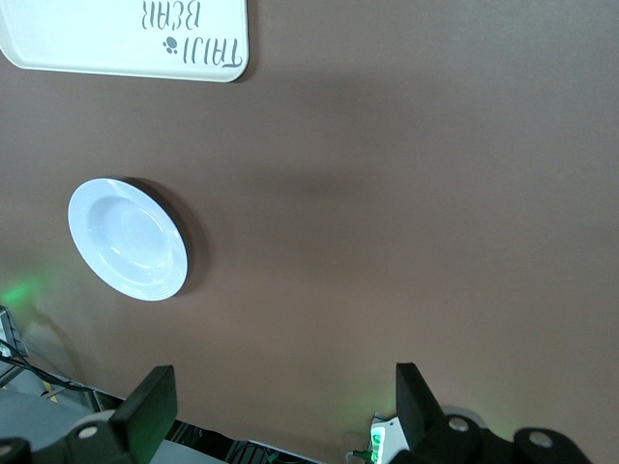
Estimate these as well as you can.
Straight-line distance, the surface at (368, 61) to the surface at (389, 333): 37.7 cm.
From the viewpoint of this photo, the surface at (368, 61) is 40.2 cm away.
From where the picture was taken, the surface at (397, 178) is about 45.2 cm away.
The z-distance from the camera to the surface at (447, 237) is 46.7 cm.
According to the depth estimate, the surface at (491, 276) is 47.3 cm from the camera.
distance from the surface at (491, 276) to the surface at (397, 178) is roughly 17.6 cm
